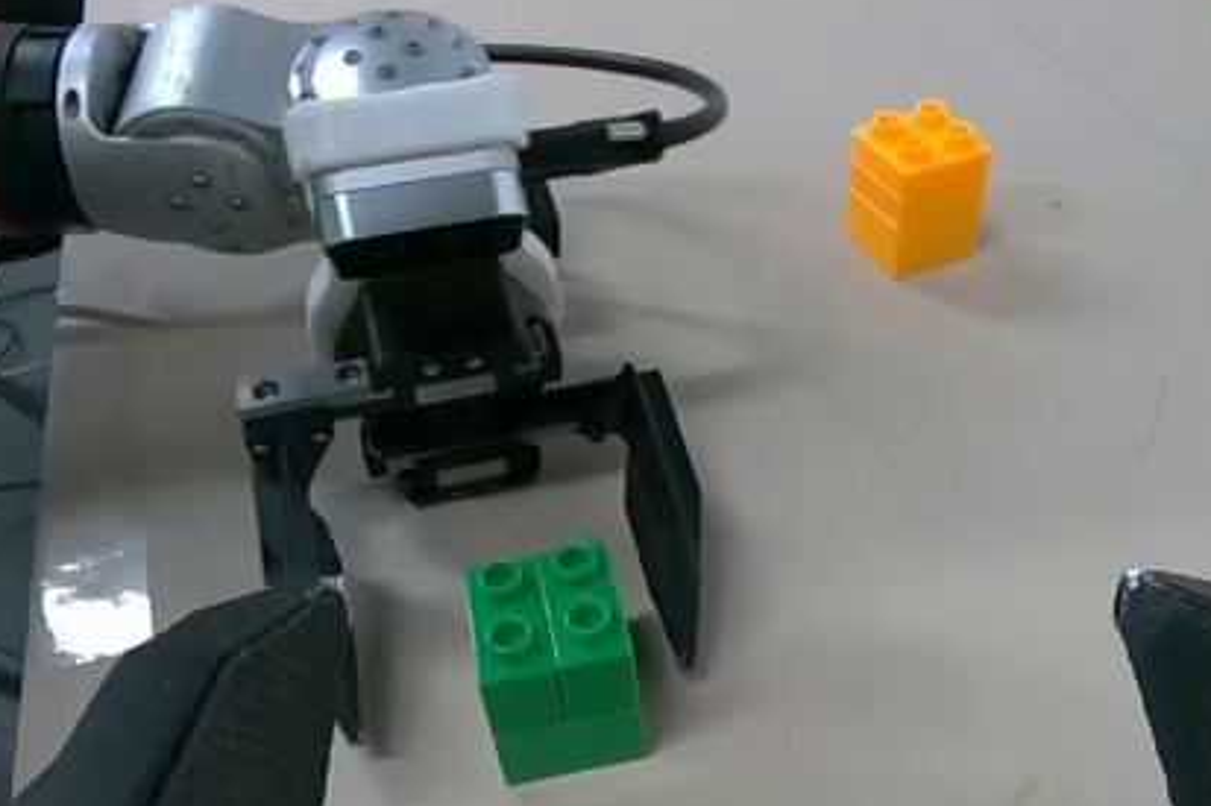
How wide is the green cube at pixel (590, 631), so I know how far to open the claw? Close to 1.4cm.
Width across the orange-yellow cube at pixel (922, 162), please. Roughly 3.9cm.
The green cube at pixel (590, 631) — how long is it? It's about 3.5cm long.
